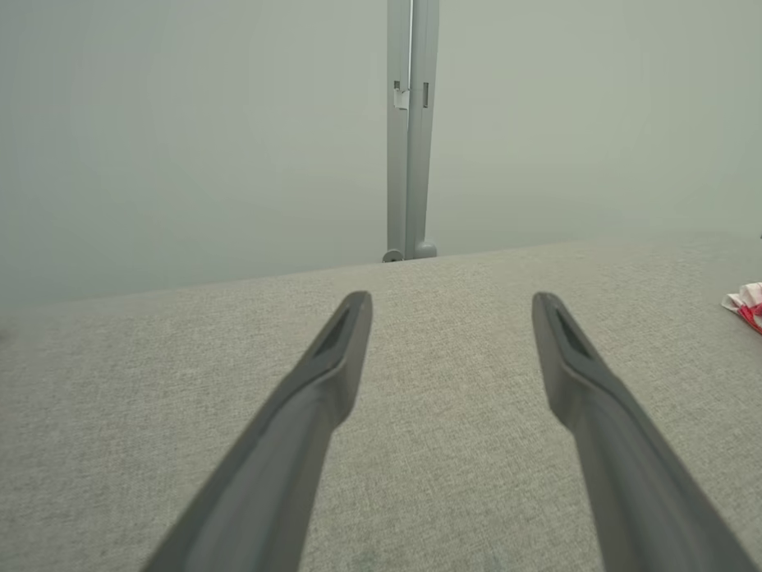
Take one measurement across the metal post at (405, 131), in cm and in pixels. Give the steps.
Real size ≈ 6.5 cm
Endpoints: (387, 131), (431, 131)
Apparent size = 431 - 387 = 44 px
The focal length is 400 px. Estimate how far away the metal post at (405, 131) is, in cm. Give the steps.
Depth = focal length · real size / apparent size = 400 · 6.5 / 44 = 59.1 cm
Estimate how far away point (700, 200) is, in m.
0.880
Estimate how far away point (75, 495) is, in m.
0.157
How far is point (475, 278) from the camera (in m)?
0.341
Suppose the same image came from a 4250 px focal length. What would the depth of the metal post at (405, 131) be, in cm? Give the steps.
Depth = focal length · real size / apparent size = 4250 · 6.5 / 44 = 627.8 cm
